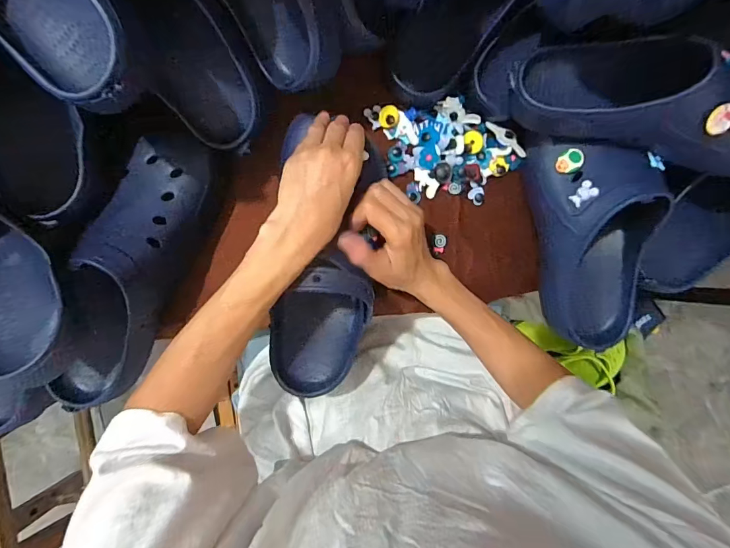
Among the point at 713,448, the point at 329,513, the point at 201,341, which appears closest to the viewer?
the point at 329,513

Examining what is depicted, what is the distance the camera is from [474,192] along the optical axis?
483 millimetres

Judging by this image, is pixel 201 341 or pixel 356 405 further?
pixel 356 405

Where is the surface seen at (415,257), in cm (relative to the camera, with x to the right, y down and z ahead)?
(5.0, -1.6, 40.3)

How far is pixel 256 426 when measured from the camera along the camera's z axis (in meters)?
0.545

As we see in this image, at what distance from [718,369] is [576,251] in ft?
3.774

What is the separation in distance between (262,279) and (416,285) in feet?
0.521

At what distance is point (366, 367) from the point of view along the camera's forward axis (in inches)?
20.88

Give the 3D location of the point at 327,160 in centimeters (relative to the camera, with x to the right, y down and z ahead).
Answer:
(-3.2, -9.6, 34.2)

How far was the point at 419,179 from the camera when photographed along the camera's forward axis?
0.479m

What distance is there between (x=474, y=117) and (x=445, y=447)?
14.02 inches

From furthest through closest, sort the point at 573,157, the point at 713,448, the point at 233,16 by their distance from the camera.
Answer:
the point at 713,448 → the point at 573,157 → the point at 233,16

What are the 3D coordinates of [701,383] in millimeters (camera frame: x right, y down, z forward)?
(989, 322, 1187)

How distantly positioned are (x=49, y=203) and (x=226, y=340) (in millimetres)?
241

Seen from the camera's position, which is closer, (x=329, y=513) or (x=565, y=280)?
(x=329, y=513)

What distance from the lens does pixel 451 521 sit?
0.277m

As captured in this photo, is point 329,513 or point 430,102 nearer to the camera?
point 329,513

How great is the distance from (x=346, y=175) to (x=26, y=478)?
1.237 meters

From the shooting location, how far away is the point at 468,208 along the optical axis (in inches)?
19.16

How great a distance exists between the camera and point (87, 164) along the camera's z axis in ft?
1.245

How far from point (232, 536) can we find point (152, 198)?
0.309m

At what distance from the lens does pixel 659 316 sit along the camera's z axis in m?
1.108

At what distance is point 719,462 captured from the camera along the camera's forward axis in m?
1.195
